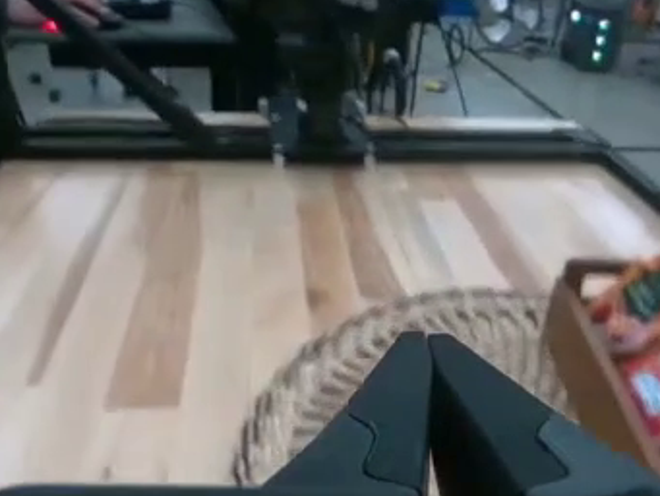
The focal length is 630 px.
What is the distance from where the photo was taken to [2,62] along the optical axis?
26.78 inches

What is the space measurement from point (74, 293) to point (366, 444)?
48.0cm

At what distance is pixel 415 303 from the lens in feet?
1.64

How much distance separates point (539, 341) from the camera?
463mm

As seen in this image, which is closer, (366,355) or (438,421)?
(438,421)

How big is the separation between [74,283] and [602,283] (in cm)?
42.8

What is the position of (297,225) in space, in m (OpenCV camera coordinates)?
(-0.031, -0.022, 0.615)

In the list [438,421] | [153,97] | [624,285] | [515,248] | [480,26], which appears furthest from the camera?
[480,26]

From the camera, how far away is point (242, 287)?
51.6 cm

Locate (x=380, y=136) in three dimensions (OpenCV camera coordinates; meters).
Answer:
(0.066, -0.143, 0.803)

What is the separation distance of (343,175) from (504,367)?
35.5 cm

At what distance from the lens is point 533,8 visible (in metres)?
4.64

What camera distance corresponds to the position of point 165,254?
0.56 metres

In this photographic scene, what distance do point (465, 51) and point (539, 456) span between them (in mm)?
5091

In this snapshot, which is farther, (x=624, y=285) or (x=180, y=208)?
(x=180, y=208)

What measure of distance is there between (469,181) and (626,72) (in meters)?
4.55

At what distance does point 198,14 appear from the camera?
113.7 centimetres

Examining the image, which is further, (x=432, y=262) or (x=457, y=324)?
(x=432, y=262)

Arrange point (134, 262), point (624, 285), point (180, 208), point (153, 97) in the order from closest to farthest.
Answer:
point (624, 285), point (134, 262), point (180, 208), point (153, 97)

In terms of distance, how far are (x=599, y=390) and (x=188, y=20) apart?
3.178ft

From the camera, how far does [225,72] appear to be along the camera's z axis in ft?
3.56

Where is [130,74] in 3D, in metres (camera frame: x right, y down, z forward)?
(-0.214, -0.187, 0.686)

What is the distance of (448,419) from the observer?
0.08 meters
